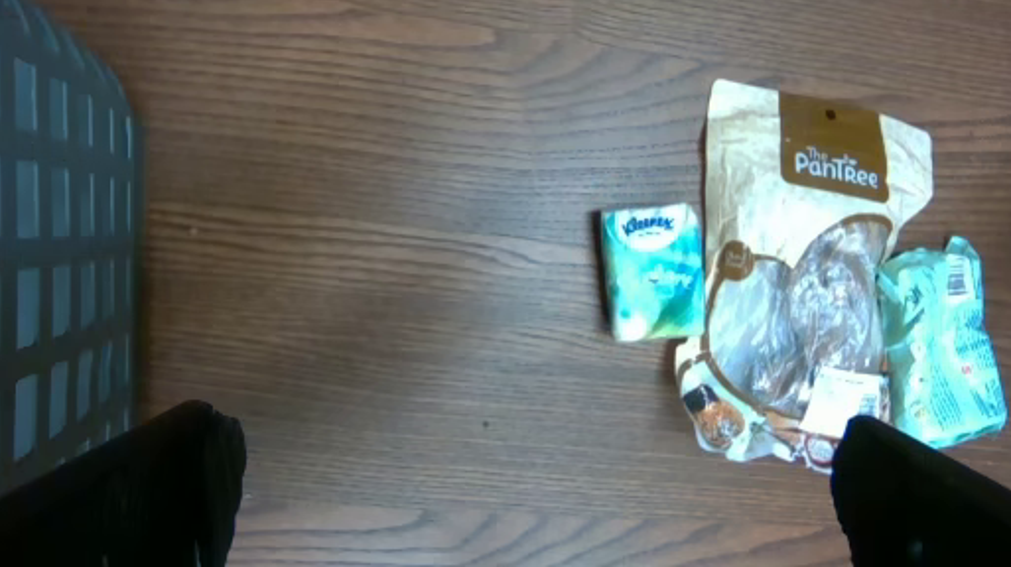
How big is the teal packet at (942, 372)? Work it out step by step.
Physical size ≈ 11.7 cm
Edges: (920, 251), (955, 443)
Apparent size = √((955 - 920)² + (443 - 251)²) = 195 px
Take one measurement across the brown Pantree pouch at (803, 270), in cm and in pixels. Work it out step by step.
Physical size ≈ 21.8 cm
Edges: (779, 455), (826, 102)
Apparent size = √((826 - 779)² + (455 - 102)²) = 356 px
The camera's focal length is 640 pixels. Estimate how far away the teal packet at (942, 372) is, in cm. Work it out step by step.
Distance from the camera = focal length × physical size / apparent size = 640 × 11.7 / 195 = 38.4 cm
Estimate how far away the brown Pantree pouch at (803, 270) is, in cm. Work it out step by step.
Distance from the camera = focal length × physical size / apparent size = 640 × 21.8 / 356 = 39.2 cm
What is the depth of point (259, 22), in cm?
36.2
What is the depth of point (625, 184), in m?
0.391
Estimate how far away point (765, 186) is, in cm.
37.6
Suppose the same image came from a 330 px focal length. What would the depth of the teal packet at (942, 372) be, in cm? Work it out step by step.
Distance from the camera = focal length × physical size / apparent size = 330 × 11.7 / 195 = 19.8 cm
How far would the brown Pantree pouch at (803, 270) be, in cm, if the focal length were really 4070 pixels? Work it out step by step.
Distance from the camera = focal length × physical size / apparent size = 4070 × 21.8 / 356 = 249.2 cm
